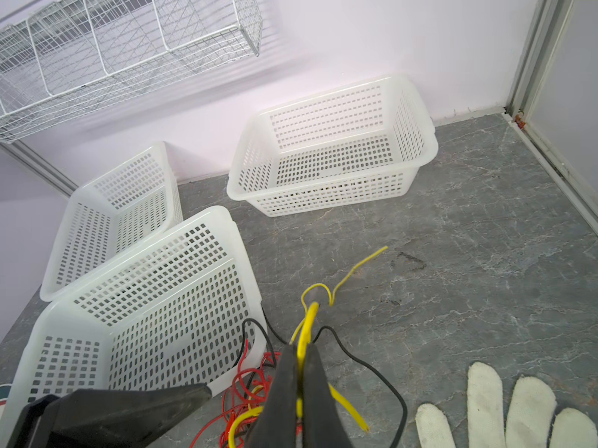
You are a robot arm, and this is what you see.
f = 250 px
1. Tell me the distance from the camera to the spot at (x=568, y=200). [centimeters]
36.6 centimetres
2. Can you tell how far the spot at (x=479, y=33) is from the camera? [centimeters]
44.5 centimetres
3. I need the actual distance from the spot at (x=100, y=434) to the spot at (x=475, y=150), not the on-screen one. [centimeters]
59.9 centimetres
4. What's the spatial distance between the spot at (x=8, y=62) and the spot at (x=563, y=222)? [centimeters]
100.9 centimetres
5. Judging from the image, how far is the spot at (x=542, y=379) from the spot at (x=568, y=200)? [centimeters]
24.8 centimetres
6. Could you check which is nearer to the camera, the spot at (x=8, y=62) or the spot at (x=542, y=379)?
the spot at (x=542, y=379)
